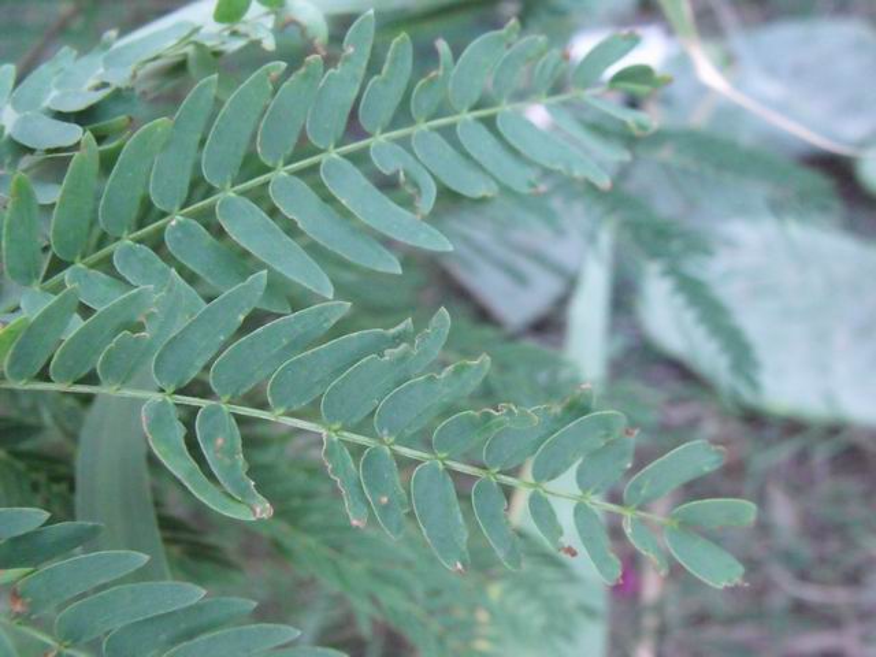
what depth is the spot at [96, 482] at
~0.226 m
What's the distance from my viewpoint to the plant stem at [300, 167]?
~0.230 m
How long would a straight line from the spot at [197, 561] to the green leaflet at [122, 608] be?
~0.068 m
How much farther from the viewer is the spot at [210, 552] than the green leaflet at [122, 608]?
~0.068 m
